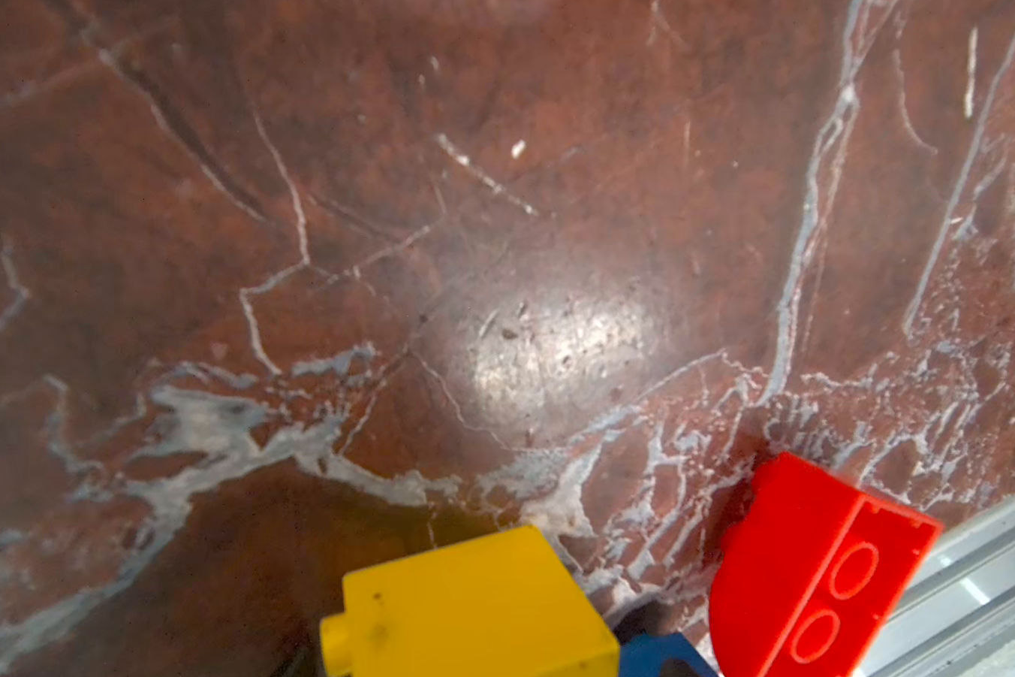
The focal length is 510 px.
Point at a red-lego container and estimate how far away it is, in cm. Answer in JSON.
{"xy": [824, 553], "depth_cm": 9.8}
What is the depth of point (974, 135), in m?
0.11
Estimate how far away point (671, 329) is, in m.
0.10
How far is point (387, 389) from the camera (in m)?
0.09
